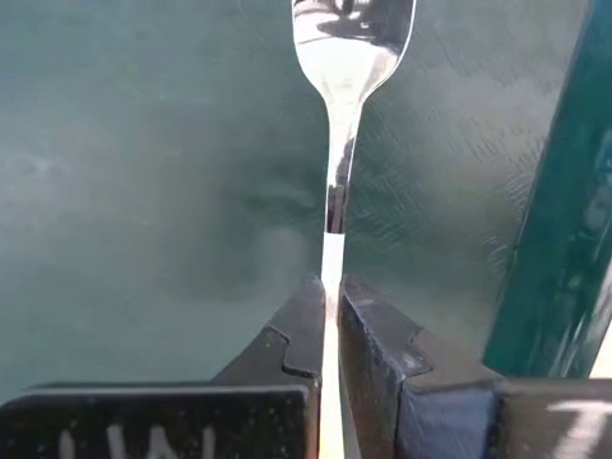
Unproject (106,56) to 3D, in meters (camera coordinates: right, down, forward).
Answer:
(-0.065, -0.056, 0.133)

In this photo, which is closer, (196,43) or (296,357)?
(296,357)

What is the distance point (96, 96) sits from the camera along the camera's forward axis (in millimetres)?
137

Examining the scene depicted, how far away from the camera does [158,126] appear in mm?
137

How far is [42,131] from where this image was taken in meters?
0.143

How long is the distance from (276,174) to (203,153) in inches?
1.00

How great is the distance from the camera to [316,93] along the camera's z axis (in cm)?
12.8

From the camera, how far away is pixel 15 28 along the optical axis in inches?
5.28

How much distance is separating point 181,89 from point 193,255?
0.057m

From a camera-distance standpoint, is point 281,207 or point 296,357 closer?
point 296,357

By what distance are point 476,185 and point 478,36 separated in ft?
0.145

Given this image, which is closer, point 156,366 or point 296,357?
point 296,357

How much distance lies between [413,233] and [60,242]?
5.08 inches

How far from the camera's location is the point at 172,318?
0.509 feet

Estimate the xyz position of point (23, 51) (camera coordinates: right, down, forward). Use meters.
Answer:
(-0.095, -0.060, 0.136)

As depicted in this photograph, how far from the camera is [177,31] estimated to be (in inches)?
5.04

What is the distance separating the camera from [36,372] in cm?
16.9

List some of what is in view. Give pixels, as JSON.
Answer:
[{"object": "fork", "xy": [337, 140]}]
